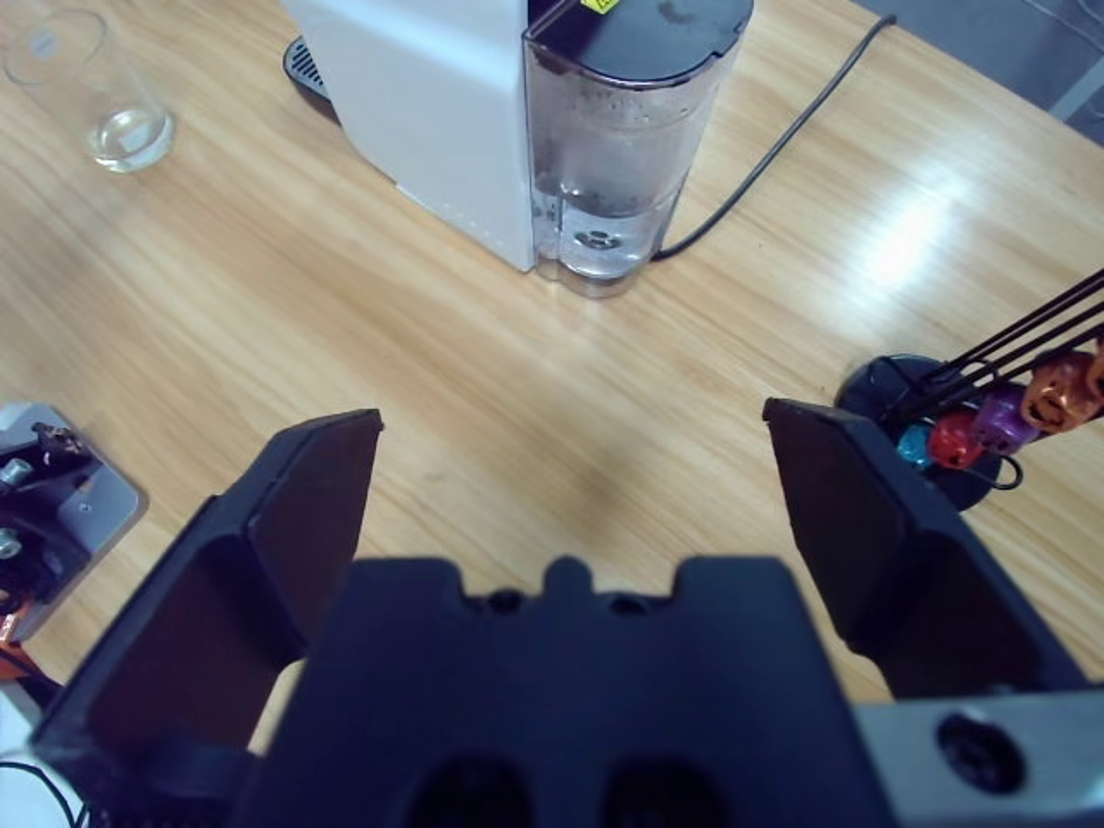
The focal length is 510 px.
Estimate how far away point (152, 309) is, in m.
0.358
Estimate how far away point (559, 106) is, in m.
0.232
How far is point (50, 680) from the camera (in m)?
0.289
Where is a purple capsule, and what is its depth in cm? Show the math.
Position in the image: (1003, 432)
Edge pixels: (992, 394), (1013, 452)
Size in the image = √((1013 − 992)² + (452 − 394)²) = 62 px
Actual size ≈ 3.0 cm
Distance from the camera = focal length × actual size ÷ size in the image = 510 × 3.0 ÷ 62 = 24.7 cm
